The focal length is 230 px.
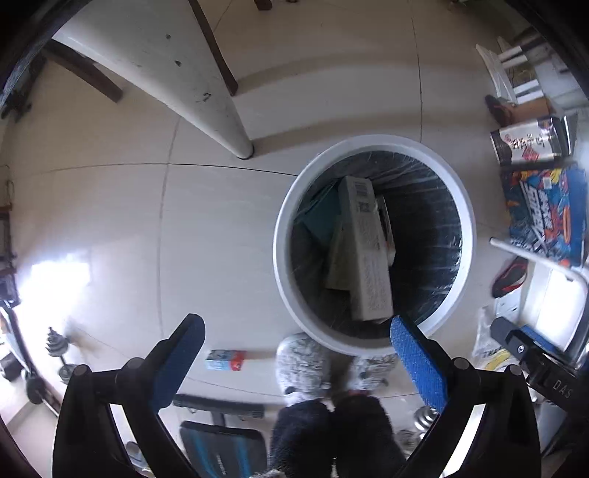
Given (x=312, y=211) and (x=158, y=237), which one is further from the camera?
(x=158, y=237)

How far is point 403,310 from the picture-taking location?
0.269m

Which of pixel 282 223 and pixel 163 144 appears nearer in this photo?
pixel 282 223

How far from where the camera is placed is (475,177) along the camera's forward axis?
0.449m

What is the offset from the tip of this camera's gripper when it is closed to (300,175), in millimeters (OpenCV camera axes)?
(4, -100, 63)

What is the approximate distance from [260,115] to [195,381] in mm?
711

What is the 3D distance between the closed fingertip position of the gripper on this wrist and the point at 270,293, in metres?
0.359

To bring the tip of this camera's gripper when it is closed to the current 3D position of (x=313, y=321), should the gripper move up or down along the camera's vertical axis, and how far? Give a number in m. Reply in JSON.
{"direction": "down", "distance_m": 0.040}

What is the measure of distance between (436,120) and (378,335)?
21.16 inches

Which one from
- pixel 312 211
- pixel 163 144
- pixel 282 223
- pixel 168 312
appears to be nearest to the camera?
pixel 282 223

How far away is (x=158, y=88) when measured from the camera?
108 mm

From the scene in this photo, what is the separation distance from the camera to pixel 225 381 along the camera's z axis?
0.519m

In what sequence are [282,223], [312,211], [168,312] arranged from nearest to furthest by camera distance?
[282,223], [312,211], [168,312]

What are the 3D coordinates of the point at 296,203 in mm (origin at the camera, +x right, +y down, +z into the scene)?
(1, -41, 203)

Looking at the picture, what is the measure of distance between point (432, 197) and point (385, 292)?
0.446 feet

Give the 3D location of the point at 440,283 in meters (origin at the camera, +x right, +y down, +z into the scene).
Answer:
(0.189, 0.046, 0.249)

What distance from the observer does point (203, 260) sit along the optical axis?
1.523 feet

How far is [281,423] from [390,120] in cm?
72.1

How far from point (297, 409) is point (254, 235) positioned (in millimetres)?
394

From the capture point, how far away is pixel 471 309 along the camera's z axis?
0.510 metres

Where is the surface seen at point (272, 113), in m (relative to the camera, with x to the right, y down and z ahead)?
(-0.052, -0.290, 0.418)

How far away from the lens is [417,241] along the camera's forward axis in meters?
0.306

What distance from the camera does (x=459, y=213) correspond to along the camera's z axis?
214mm

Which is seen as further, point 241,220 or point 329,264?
point 241,220

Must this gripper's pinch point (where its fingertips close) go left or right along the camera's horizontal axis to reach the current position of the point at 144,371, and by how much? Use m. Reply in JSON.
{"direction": "left", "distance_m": 0.054}

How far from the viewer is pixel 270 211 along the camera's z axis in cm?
45.2

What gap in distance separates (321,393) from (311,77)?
0.724m
